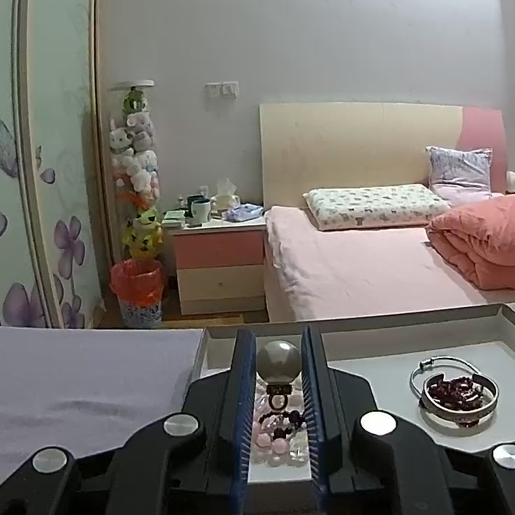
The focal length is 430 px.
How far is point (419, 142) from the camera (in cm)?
225.6
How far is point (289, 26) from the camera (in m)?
2.124
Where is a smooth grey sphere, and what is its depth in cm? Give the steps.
Position in the image: (278, 361)
Edges: (278, 340), (278, 384)
Size in pixels = 384 - 340 = 44 px
True size ~ 1.2 cm
Depth = focal length * true size / size in pixels = 430 * 1.2 / 44 = 11.7 cm
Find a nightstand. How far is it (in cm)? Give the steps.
Position in the image: (219, 257)
Edges: (214, 220), (221, 312)
Size in pixels = sqrt((221 - 214)**2 + (312 - 220)**2) = 92 px
True size ~ 45.5 cm
Depth = focal length * true size / size in pixels = 430 * 45.5 / 92 = 212.7 cm
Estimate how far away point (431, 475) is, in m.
0.061
